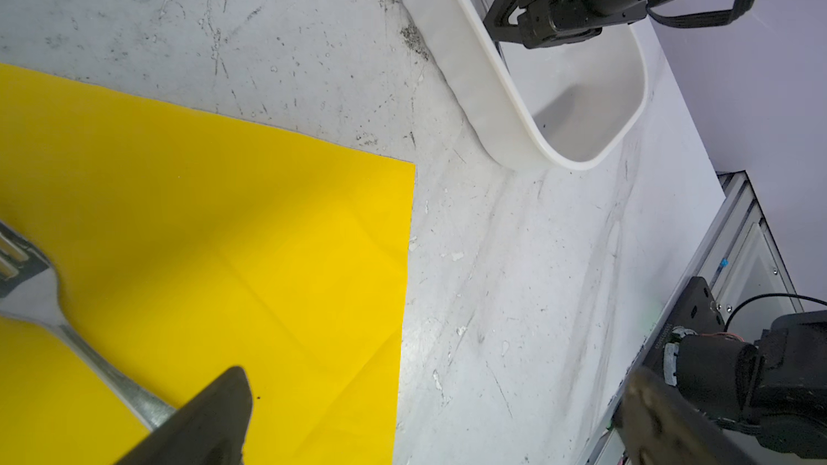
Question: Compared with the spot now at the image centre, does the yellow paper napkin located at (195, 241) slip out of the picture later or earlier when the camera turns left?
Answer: Later

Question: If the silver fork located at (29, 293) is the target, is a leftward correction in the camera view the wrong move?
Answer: No

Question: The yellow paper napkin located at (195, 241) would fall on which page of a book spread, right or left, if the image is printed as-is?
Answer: Left

